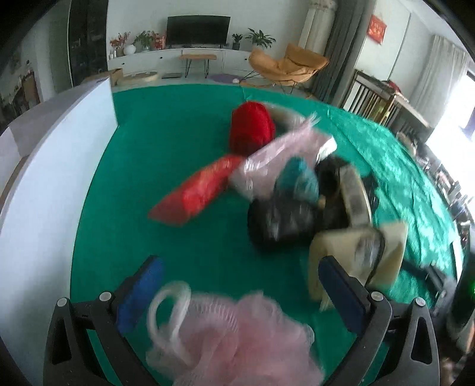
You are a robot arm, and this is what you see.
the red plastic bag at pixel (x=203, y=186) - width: 29 mm
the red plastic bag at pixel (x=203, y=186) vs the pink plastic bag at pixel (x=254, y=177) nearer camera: the red plastic bag
